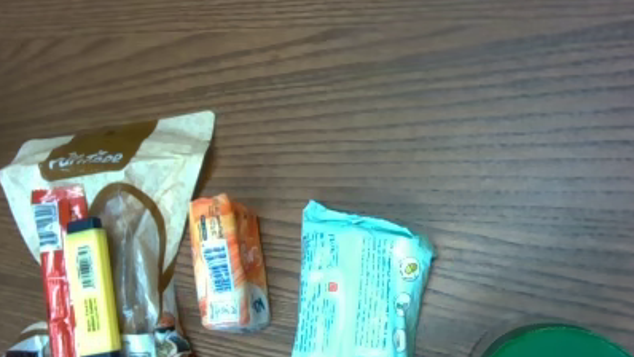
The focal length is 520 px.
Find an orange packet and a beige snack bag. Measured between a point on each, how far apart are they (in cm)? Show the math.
Orange packet: at (231, 281), depth: about 28.4 cm
Beige snack bag: at (133, 161), depth: about 32.6 cm
Gap in the image plane: about 9.8 cm
Depth gap = 32.6 - 28.4 = 4.2 cm
Total distance = sqrt(gap in the image plane^2 + depth gap^2) = sqrt(9.8^2 + 4.2^2) = 10.7 cm
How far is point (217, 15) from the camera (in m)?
0.366
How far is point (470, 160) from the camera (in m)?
0.295
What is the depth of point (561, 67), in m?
0.284
